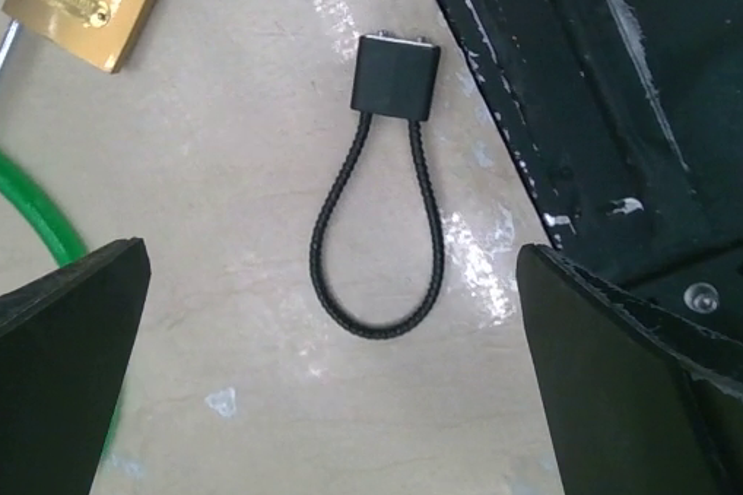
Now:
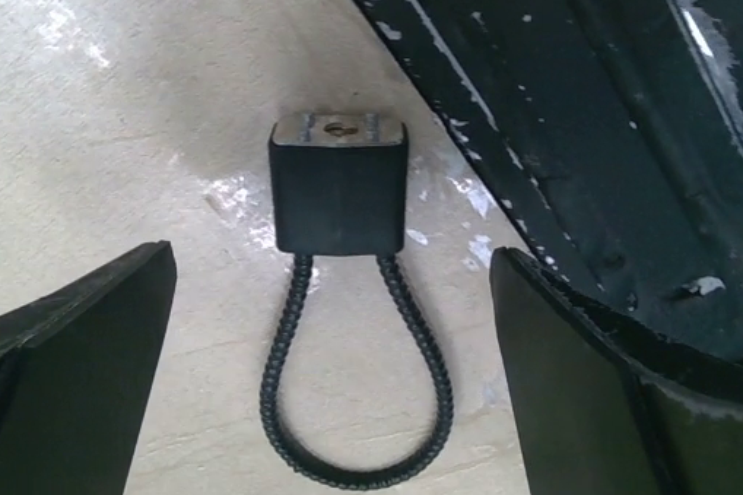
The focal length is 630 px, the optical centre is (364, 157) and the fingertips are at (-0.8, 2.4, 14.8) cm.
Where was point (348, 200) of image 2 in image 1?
[398, 80]
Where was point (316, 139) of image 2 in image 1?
[386, 38]
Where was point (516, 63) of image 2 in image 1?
[511, 21]
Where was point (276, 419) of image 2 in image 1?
[318, 267]
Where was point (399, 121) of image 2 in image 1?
[437, 43]
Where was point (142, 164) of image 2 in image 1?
[279, 53]
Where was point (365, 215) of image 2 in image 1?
[407, 90]
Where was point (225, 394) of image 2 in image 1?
[288, 235]
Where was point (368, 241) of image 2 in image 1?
[406, 109]
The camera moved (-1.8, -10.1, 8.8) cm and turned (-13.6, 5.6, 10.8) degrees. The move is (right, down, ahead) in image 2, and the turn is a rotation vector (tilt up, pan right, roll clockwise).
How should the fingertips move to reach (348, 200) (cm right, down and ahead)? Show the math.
Same point in image 1: (398, 80)
Lens distortion: small
Without the rotation = (398, 80) rotated by (13.6, -5.6, -10.8) degrees = (306, -78)
Parallax in y = -78 - 200 = -278 px
Pixels from centre = -78 - 157 = -235 px
Depth = (focal length * move down - pixels from centre * move ahead) / parallax = (630 * (-10.1) - (-235) * 8.8) / (-278) = (-6363 - (-2068)) / (-278) = -4295 / (-278) = 15.4 cm
Right of the camera = (x - centre x) * depth / focal length = (348 - 364) * 15.4 / 630 = -0.4 cm
Down from the camera = (y - centre y) * depth / focal length = (200 - 157) * 15.4 / 630 = 1.1 cm
From the fingertips = (right, down, depth) - fingertips = (-0.4, 1.1, 15.4) - (-0.8, 2.4, 14.8) = (0.4, -1.3, 0.6) cm
If I closed now, would that point be between the fingertips? maybe
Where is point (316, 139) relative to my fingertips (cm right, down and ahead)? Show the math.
Same point in image 1: (386, 38)
Lens distortion: small
Without the rotation = (386, 38) rotated by (13.6, -5.6, -10.8) degrees = (284, -123)
Parallax in y = -123 - 139 = -262 px
Pixels from centre = -123 - 157 = -280 px
Depth = (focal length * move down - pixels from centre * move ahead) / parallax = (630 * (-10.1) - (-280) * 8.8) / (-262) = (-6363 - (-2464)) / (-262) = -3899 / (-262) = 14.9 cm
Right of the camera = (x - centre x) * depth / focal length = (316 - 364) * 14.9 / 630 = -1.1 cm
Down from the camera = (y - centre y) * depth / focal length = (139 - 157) * 14.9 / 630 = -0.4 cm
From the fingertips = (right, down, depth) - fingertips = (-1.1, -0.4, 14.9) - (-0.8, 2.4, 14.8) = (-0.3, -2.8, 0.1) cm
If I closed now, would that point be between the fingertips? no
